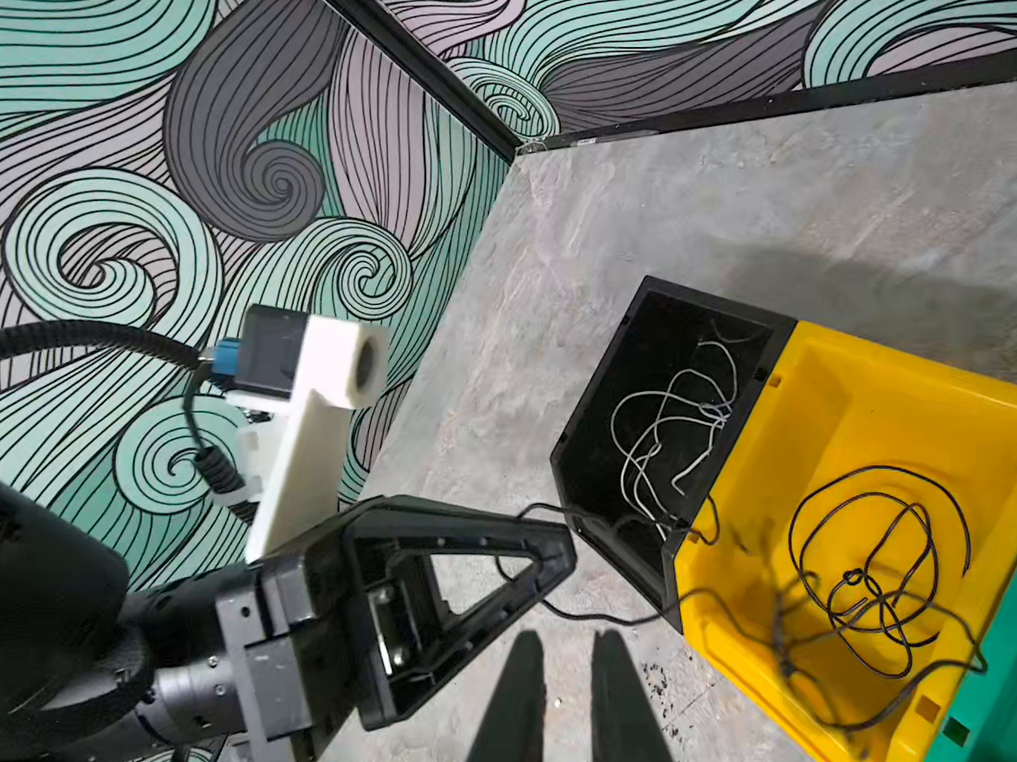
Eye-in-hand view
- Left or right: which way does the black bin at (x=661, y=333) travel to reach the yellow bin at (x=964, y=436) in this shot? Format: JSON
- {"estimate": "right"}
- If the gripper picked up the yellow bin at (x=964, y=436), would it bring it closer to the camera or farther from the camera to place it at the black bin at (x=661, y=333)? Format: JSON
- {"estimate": "farther"}
